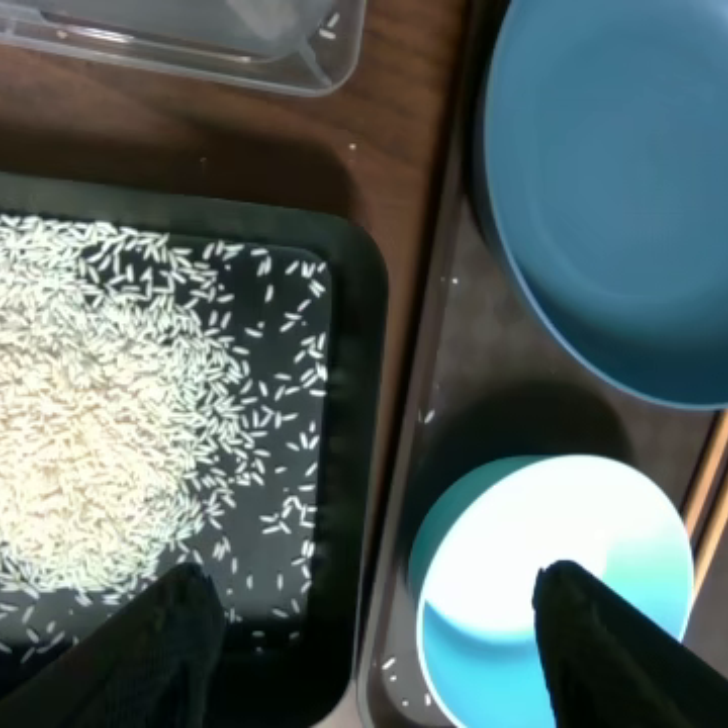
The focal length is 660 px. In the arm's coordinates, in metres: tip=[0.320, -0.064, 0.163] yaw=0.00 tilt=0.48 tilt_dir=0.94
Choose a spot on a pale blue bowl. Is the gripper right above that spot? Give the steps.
Pale blue bowl: pixel (536, 512)
Spot straight below the gripper: (238, 418)
Error right in the image ~ 0.128 m
Error up in the image ~ -0.045 m
Image right, in the arm's axes = (cos(yaw), sin(yaw)) = (cos(0.00), sin(0.00)) = (1.000, 0.000)
Image up, in the arm's axes = (-sin(yaw), cos(yaw)) = (0.000, 1.000)
Move = error right * image right + error up * image up = 0.128 * (1.000, 0.000) + (-0.045) * (0.000, 1.000) = (0.128, -0.045) m
Goal = tip + move = (0.320, -0.064) + (0.128, -0.045) = (0.448, -0.109) m
Distance to move = sqrt(0.128**2 + (-0.045)**2) = 0.136 m
Lined up (within 0.02 m)? 0.136 >= 0.02, so no
